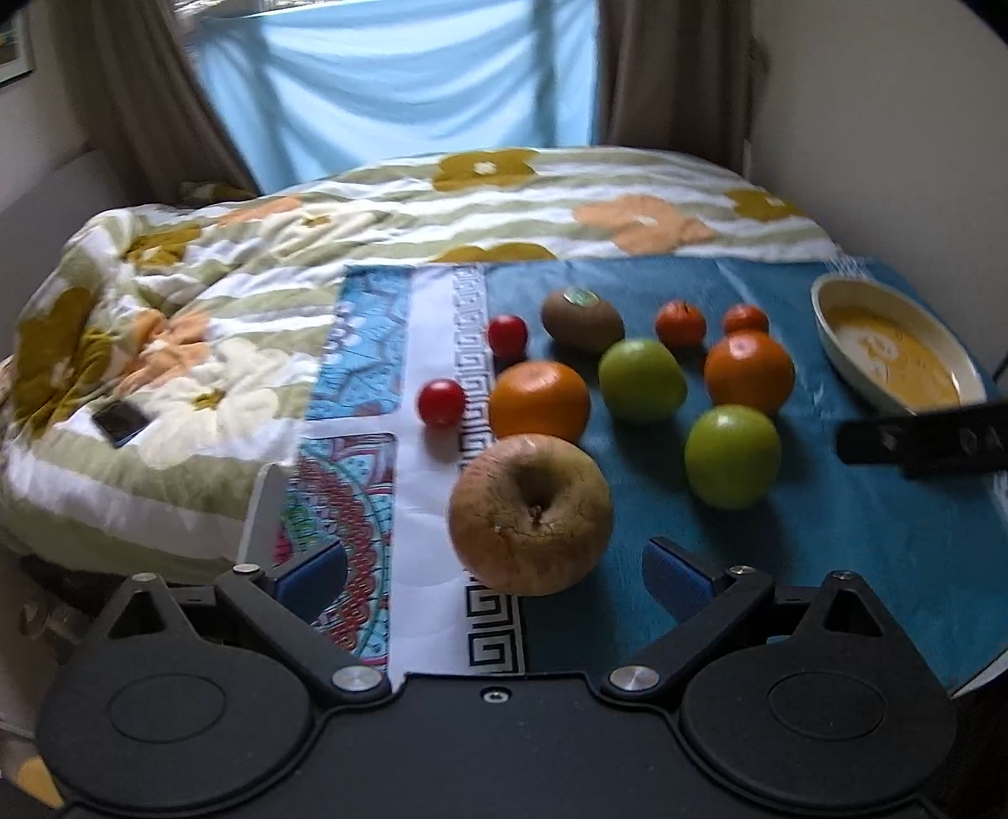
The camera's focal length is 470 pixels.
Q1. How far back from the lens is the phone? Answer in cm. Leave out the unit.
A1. 59.0

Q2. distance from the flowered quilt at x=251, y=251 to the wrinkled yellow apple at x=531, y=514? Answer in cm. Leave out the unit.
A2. 99.6

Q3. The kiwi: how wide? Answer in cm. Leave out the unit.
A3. 6.0

